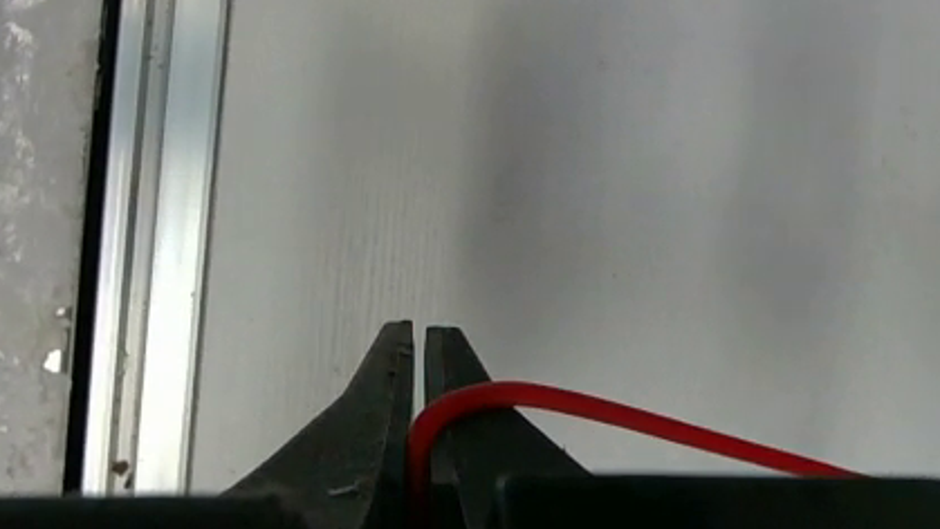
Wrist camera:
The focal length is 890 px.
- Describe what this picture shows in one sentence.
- A dark two-fingered gripper with a red cable curving across it is seen above a plain pale grey surface, with a shiny metal strip running along the left side.
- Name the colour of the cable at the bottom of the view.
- Red
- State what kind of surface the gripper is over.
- A plain, pale grey flat surface
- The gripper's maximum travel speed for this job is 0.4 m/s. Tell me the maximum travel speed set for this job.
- The maximum travel speed is 0.4 m/s.
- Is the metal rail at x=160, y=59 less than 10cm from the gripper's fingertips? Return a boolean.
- false
